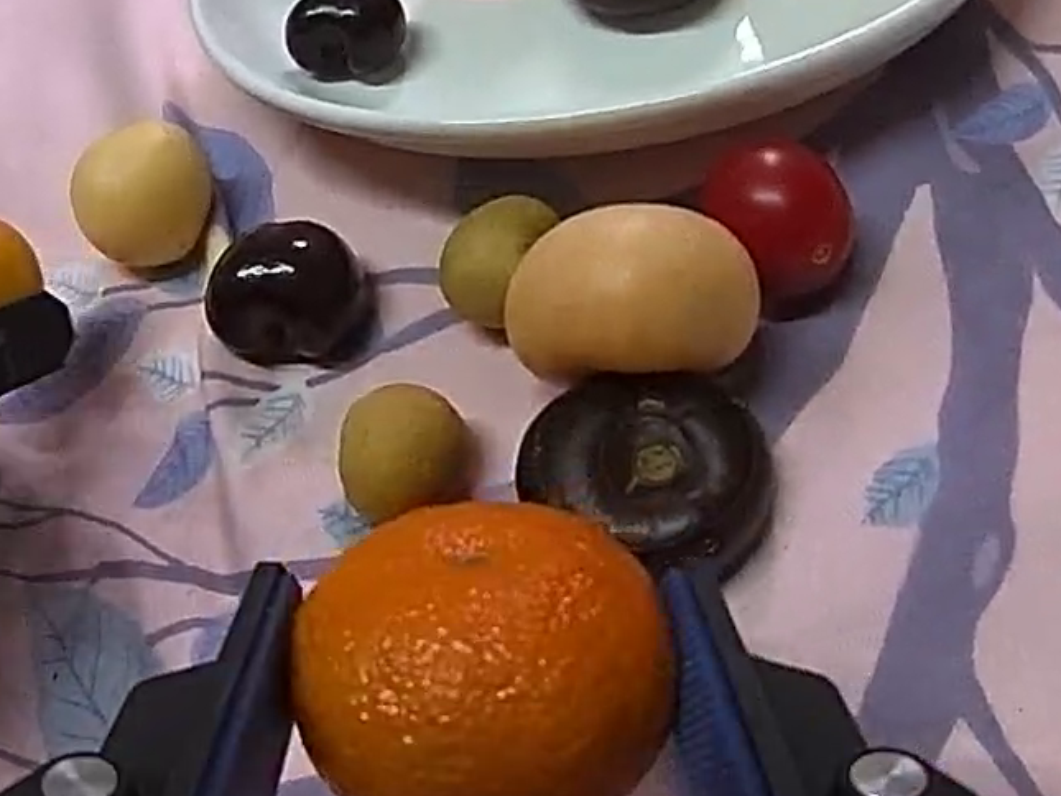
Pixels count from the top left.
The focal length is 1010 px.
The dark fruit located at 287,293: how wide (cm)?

3.7 cm

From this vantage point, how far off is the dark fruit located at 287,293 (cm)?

21.3 cm

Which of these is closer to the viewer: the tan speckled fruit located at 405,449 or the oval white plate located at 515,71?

the tan speckled fruit

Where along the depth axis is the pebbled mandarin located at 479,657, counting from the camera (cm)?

10.0 cm

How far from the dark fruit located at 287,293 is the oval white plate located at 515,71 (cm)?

8.7 cm

